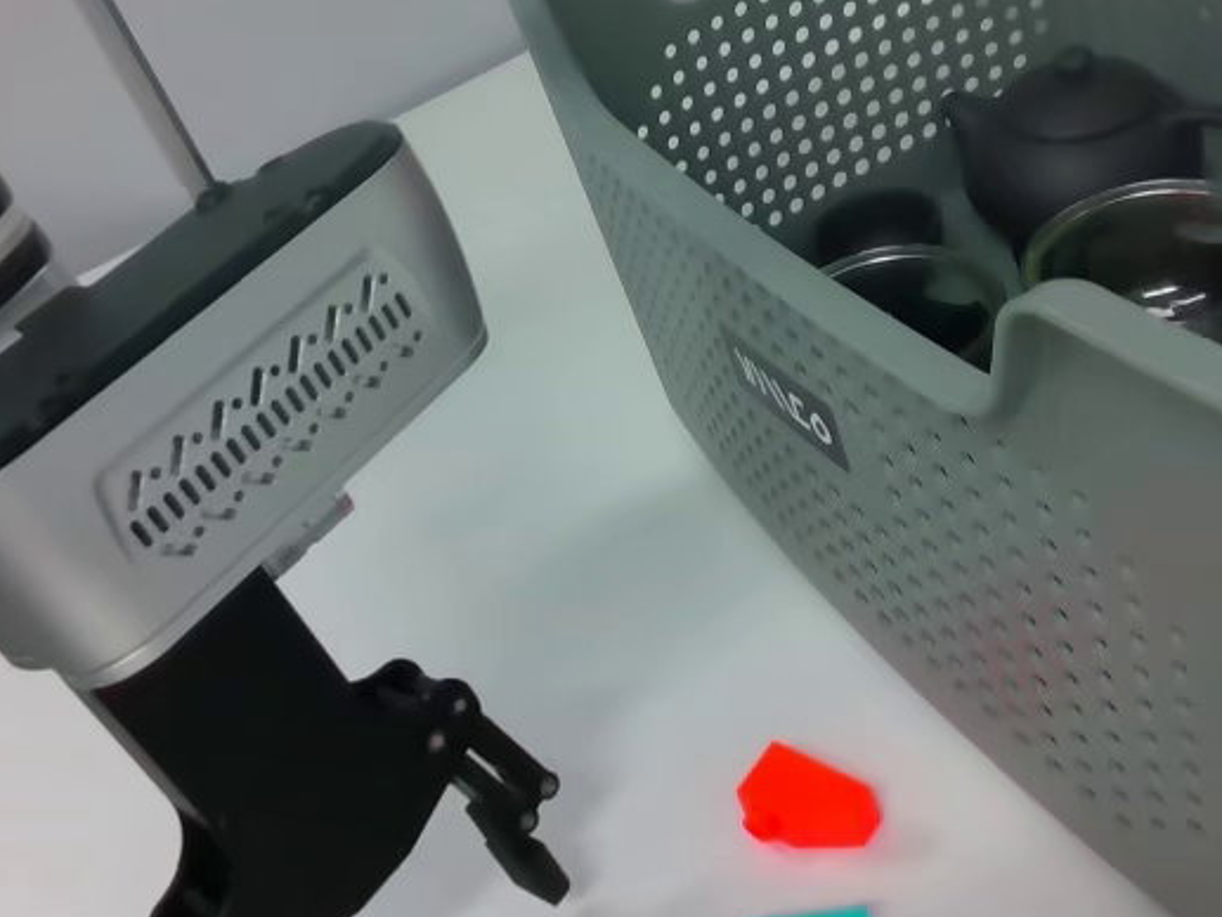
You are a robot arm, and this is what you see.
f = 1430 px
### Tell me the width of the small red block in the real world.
Approx. 2.2 centimeters.

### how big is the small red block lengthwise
Approx. 3.5 centimeters.

